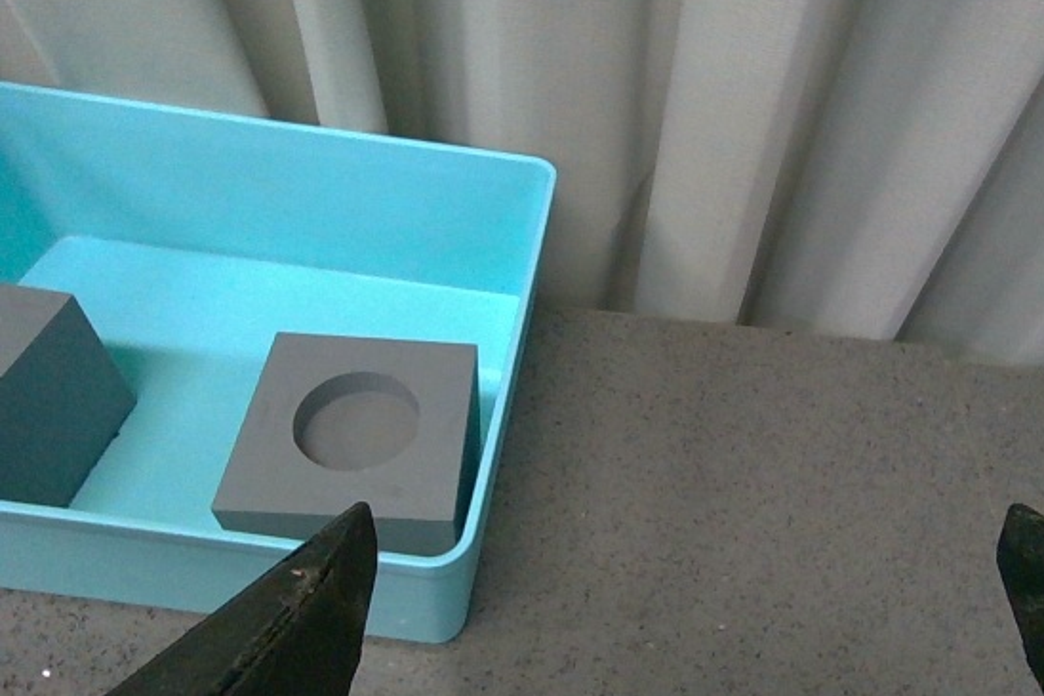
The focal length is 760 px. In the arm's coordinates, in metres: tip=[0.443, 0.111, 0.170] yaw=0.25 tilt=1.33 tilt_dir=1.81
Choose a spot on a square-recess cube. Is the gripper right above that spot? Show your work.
Square-recess cube: at (65, 397)
Going straight down, the gripper lands: below the image
Error right in the image ≈ -0.247 m
Error up in the image ≈ 0.175 m
Image right, in the arm's axes = (cos(yaw), sin(yaw)) = (cos(0.25), sin(0.25)) = (0.969, 0.247)
Image up, in the arm's axes = (-sin(yaw), cos(yaw)) = (-0.247, 0.969)
Move = error right × image right + error up × image up = -0.247 × (0.969, 0.247) + 0.175 × (-0.247, 0.969) = (-0.283, 0.109) m
Goal = tip + move = (0.443, 0.111) + (-0.283, 0.109) = (0.160, 0.220) m
Distance to move = √((-0.283)² + 0.109²) = 0.303 m
Lined up (within 0.02 m)? 0.303 ≥ 0.02, so no
